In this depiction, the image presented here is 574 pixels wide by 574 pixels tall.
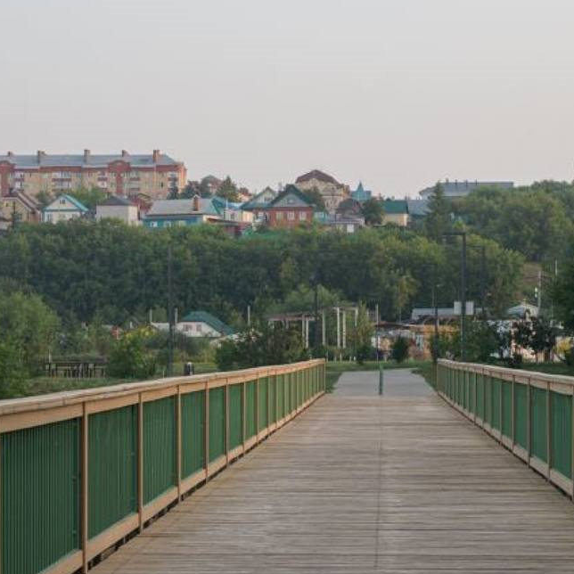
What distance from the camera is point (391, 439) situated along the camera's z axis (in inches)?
989

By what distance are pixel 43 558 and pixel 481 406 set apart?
19.8 metres

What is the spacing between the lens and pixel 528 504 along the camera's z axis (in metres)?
14.3

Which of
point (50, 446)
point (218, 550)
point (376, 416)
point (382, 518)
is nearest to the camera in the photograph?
point (50, 446)

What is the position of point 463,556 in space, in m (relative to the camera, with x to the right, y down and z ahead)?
(1.19, 1.81, 10.82)

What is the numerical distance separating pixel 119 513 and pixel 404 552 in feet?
6.52

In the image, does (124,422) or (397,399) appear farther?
(397,399)

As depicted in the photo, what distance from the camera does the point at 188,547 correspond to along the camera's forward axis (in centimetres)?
1140

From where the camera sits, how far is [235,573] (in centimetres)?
1007

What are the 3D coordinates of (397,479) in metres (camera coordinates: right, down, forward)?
(1.19, 2.07, 17.31)

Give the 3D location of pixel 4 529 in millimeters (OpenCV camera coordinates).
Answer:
(-1364, 1172, 7850)

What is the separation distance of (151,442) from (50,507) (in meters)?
3.76

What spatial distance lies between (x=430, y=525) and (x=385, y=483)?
409 cm

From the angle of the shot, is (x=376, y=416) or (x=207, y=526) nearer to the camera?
(x=207, y=526)

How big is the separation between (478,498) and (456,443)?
891 cm

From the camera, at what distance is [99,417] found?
10.3m

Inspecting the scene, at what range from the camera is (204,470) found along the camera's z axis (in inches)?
637

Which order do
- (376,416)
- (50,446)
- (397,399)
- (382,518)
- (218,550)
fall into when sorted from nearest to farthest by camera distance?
(50,446)
(218,550)
(382,518)
(376,416)
(397,399)

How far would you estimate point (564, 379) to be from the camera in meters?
14.9

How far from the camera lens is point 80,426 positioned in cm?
965

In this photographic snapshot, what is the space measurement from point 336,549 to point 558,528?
209cm

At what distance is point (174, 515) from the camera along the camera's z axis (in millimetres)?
13423

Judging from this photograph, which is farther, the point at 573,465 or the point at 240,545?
the point at 573,465
